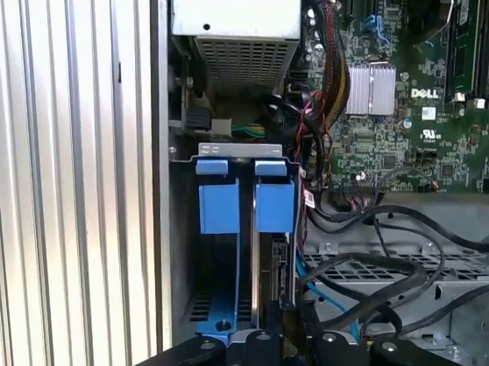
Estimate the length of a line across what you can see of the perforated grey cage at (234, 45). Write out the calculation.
True size ≈ 5.2 cm
Edge pixels: (195, 45), (297, 45)
Size in the image = 297 - 195 = 102 px
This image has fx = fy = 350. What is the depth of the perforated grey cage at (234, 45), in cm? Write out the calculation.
Depth = focal length · true size / size in the image = 350 · 5.2 / 102 = 17.8 cm
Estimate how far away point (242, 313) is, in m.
0.231
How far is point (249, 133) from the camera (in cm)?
25.0
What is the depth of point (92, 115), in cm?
32.7
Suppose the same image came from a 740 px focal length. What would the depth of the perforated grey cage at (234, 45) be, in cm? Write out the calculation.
Depth = focal length · true size / size in the image = 740 · 5.2 / 102 = 37.7 cm
